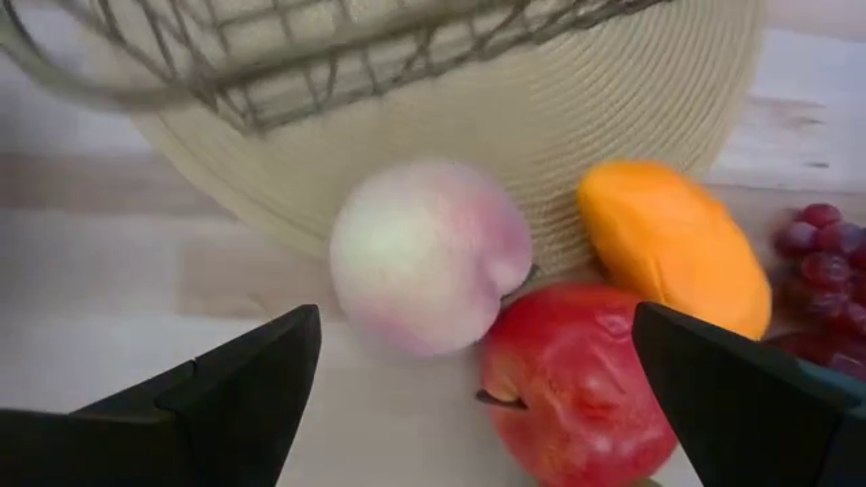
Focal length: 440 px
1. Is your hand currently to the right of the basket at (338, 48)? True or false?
True
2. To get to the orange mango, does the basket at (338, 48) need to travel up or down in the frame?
down
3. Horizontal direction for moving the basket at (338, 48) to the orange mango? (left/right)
right
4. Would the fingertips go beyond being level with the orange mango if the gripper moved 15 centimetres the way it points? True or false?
True
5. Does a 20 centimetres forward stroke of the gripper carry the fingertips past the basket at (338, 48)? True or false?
True
